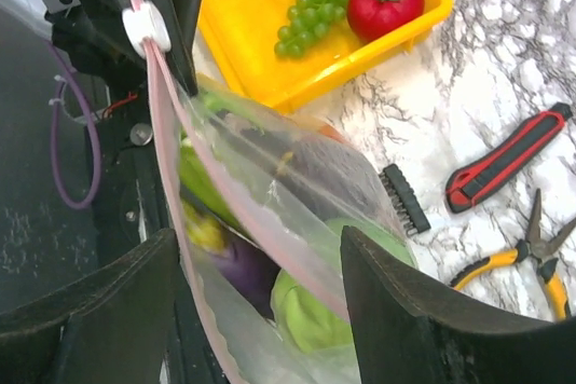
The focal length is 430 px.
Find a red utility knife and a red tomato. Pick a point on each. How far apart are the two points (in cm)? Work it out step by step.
Red utility knife: at (478, 180), depth ≈ 41.9 cm
Red tomato: at (386, 0), depth ≈ 43.9 cm
Offset in the image plane ≈ 20.6 cm
Depth offset = 43.9 - 41.9 = 2.0 cm
Total distance = sqrt(offset in the image plane^2 + depth offset^2) = sqrt(20.6^2 + 2.0^2) = 20.7 cm
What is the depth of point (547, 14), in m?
0.473
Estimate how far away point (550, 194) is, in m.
0.420
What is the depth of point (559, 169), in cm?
42.5
